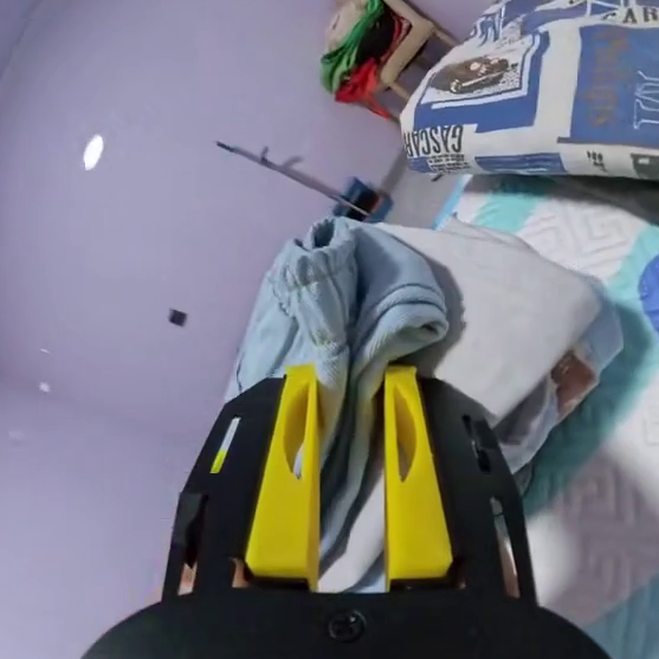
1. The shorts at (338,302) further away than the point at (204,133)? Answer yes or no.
no
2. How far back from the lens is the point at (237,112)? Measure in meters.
About 1.607 meters.
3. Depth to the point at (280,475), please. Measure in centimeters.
Roughly 7.5 centimeters.
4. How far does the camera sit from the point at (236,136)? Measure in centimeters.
The point at (236,136) sits about 167.1 centimeters away.
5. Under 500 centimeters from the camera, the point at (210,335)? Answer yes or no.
yes
